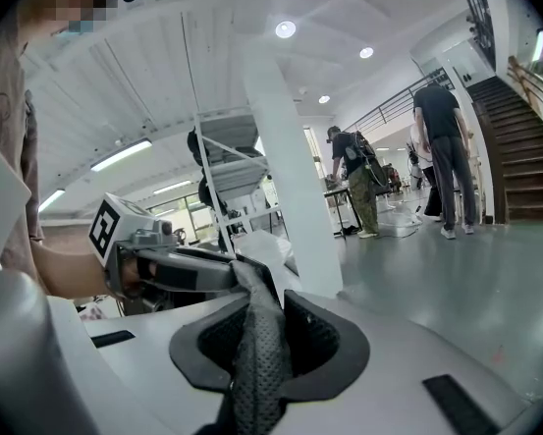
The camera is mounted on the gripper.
the point at column 263, row 131 range from camera: 3.1ft.
the point at column 151, row 160 depth: 9.1ft.
depth to the point at column 359, row 135: 5.3ft.
d(the point at column 402, row 235, the point at column 235, row 132): 7.2ft.
